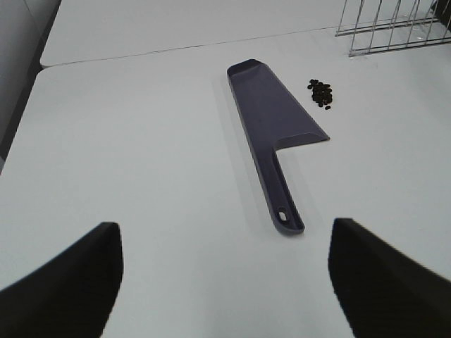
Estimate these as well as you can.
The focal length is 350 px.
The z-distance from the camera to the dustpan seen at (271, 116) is fifty-three centimetres.
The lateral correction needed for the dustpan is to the right.
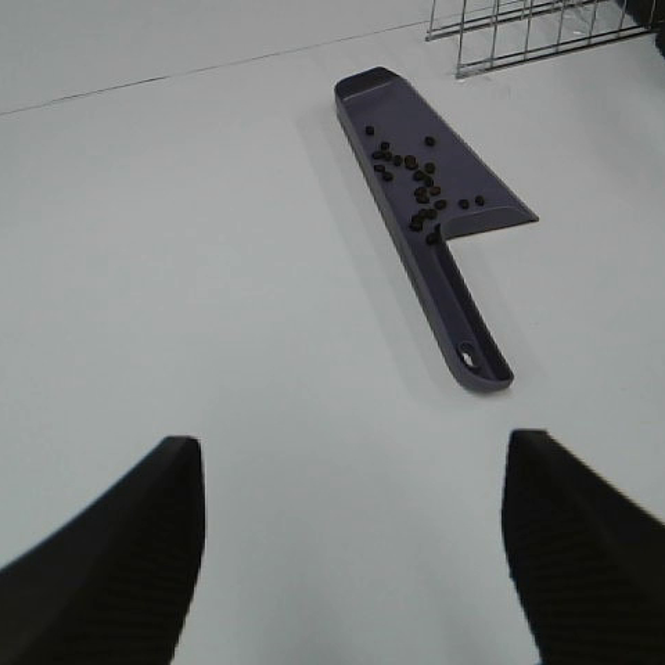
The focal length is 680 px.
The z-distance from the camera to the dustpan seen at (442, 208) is fifty-two centimetres.
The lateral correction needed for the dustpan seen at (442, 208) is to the right.
